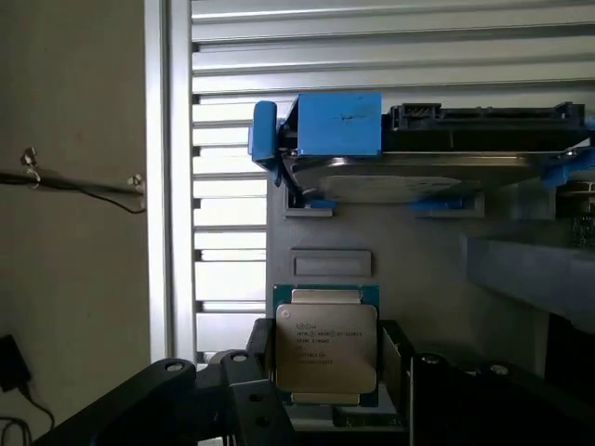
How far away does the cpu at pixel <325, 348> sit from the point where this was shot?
It's 13.6 centimetres away.
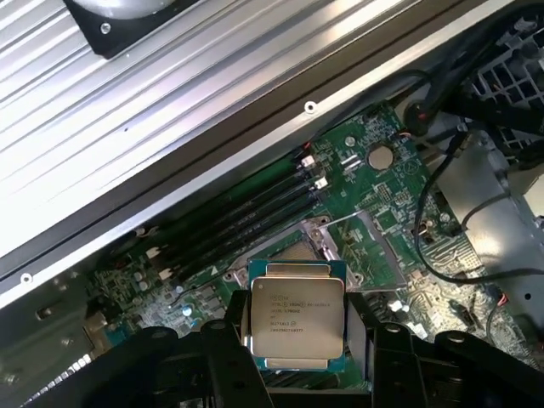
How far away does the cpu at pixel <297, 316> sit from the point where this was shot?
It's 13.6 centimetres away.
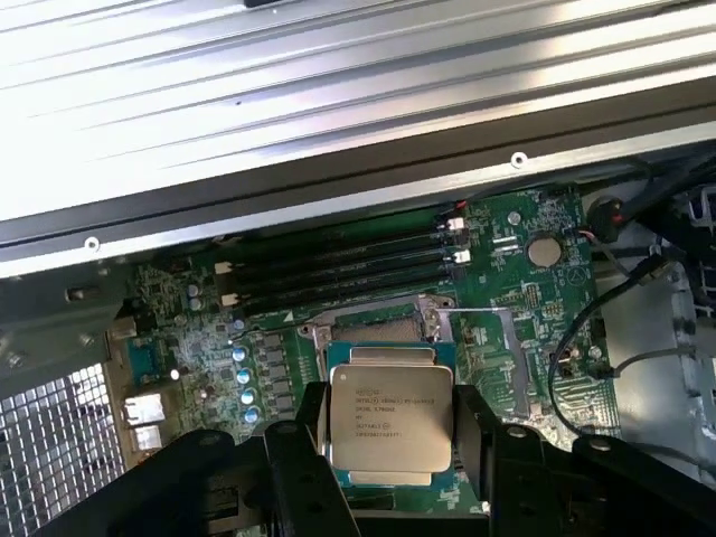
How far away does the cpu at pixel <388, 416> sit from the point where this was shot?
It's 13.7 centimetres away.
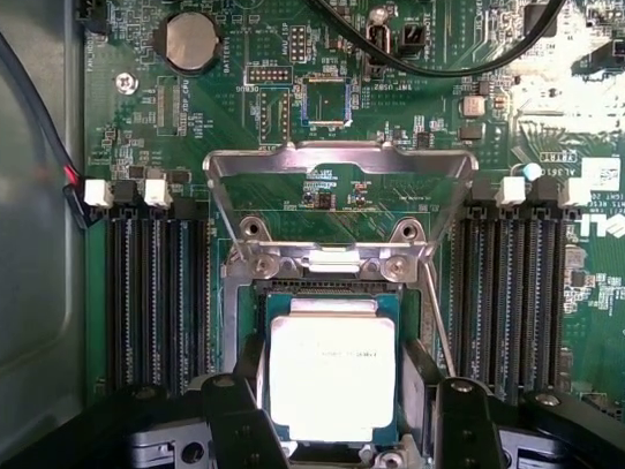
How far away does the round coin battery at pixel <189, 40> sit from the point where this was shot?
It's 15.7 centimetres away.
